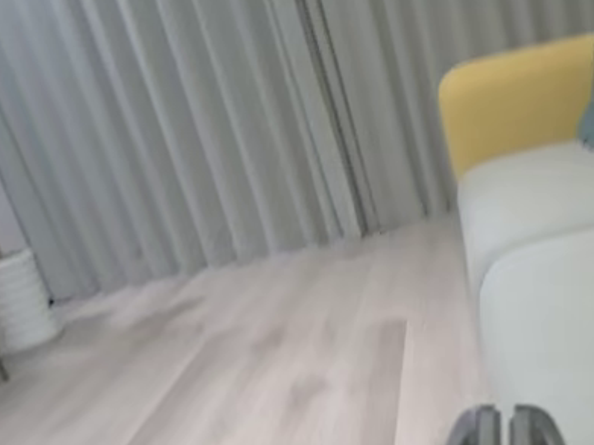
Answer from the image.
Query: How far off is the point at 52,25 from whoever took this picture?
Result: Around 383.3 centimeters
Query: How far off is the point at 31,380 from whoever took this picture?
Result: Around 288.6 centimeters
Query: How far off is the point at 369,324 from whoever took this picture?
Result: Around 238.9 centimeters
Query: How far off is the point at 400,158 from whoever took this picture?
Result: Around 366.8 centimeters
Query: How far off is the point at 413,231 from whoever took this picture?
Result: Around 344.3 centimeters
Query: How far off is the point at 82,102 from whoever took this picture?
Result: Around 387.9 centimeters
